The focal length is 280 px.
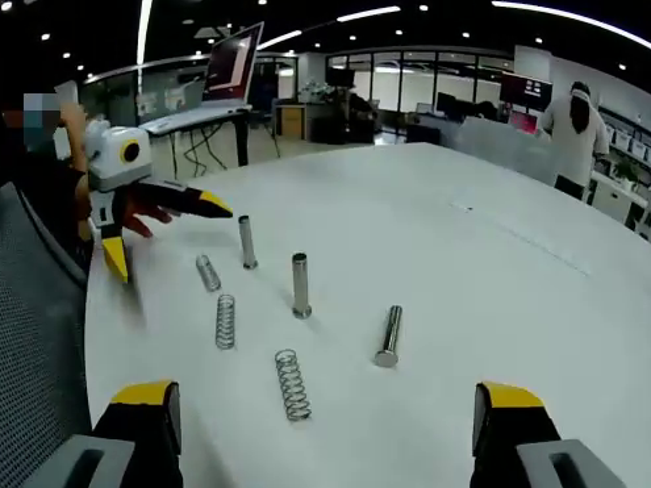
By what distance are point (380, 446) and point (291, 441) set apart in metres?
0.06

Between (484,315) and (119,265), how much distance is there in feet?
1.14

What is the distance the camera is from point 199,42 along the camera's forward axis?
164.96 inches

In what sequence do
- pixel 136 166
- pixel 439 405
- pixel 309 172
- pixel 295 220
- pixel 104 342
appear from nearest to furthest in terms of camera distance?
pixel 439 405, pixel 104 342, pixel 136 166, pixel 295 220, pixel 309 172

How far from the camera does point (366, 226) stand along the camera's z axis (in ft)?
1.30

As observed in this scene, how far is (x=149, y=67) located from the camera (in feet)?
12.94

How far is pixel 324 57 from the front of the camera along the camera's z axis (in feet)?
17.07

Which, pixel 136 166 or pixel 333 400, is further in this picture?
pixel 136 166

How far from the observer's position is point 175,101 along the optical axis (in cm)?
374.3

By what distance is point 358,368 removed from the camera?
0.19 meters

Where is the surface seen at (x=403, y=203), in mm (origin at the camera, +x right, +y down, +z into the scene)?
(138, -74, 482)

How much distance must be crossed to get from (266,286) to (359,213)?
8.58 inches

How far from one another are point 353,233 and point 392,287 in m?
0.12

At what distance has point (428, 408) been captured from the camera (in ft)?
0.53

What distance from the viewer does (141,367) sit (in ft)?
0.59

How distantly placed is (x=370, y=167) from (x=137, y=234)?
547 mm

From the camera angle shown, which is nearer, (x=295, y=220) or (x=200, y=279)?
(x=200, y=279)

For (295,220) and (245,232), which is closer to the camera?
(245,232)

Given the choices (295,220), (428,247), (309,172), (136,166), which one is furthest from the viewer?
(309,172)

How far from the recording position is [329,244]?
35.3 cm

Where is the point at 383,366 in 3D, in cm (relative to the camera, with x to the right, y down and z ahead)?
(4.5, 9.2, 19.4)

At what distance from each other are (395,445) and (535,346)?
0.565 feet

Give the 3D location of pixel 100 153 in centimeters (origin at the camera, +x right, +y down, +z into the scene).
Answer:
(-23.2, -10.2, 21.0)
